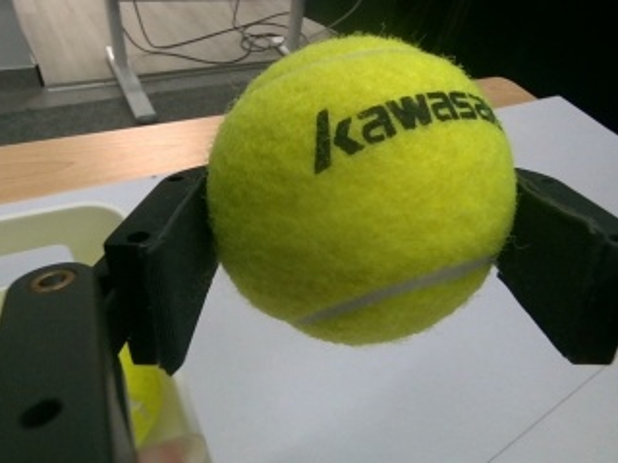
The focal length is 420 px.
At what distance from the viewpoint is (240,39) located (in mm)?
2111

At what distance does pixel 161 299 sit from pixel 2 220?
6.01 inches

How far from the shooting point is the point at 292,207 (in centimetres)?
7.8

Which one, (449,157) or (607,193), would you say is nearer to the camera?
(449,157)

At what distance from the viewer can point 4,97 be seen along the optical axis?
58.04 inches

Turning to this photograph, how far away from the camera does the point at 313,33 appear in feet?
7.234

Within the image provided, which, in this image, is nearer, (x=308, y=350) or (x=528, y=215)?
(x=528, y=215)

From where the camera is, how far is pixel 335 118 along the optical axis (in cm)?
7.5

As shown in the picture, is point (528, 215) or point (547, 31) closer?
point (528, 215)

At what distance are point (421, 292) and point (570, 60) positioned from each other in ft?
4.733

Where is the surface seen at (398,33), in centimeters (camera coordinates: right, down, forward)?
(38.2, -84.0, 175.0)

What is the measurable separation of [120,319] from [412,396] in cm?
22.2

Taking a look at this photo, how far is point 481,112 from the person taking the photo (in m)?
0.082

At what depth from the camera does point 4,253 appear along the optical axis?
0.196 m

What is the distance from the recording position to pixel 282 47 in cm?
207.1

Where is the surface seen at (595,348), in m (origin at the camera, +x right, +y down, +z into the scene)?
(0.057, 0.023, 0.080)

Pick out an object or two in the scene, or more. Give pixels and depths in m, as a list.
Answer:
- yellow-green tennis ball (364, 182): 0.073 m

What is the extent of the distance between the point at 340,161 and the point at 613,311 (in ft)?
0.194
